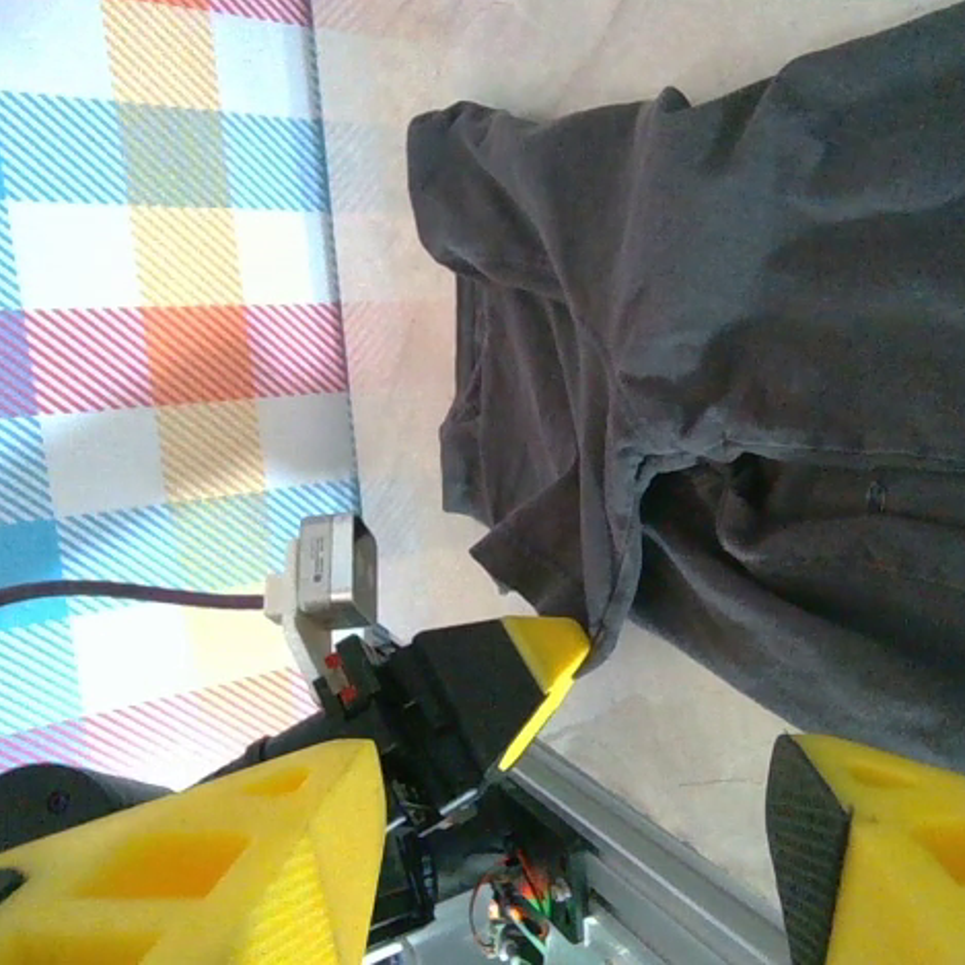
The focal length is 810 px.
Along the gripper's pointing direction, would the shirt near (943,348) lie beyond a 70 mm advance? Yes
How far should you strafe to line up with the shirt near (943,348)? 10.5 cm to the right to line up with the shirt near (943,348).
